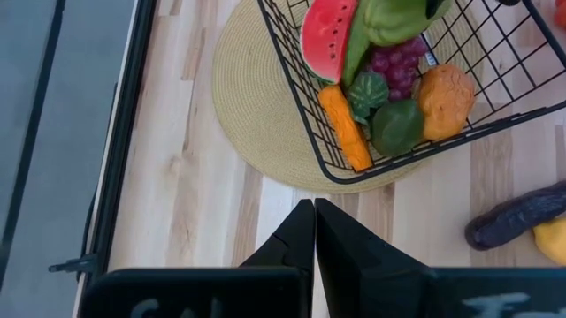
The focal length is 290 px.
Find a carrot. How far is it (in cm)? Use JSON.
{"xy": [344, 128], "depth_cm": 35.8}
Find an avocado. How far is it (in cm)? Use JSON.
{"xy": [395, 128], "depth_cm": 32.2}
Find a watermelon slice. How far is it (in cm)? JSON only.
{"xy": [323, 40], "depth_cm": 36.1}
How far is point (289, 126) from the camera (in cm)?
40.4
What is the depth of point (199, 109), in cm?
43.9
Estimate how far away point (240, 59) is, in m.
0.437
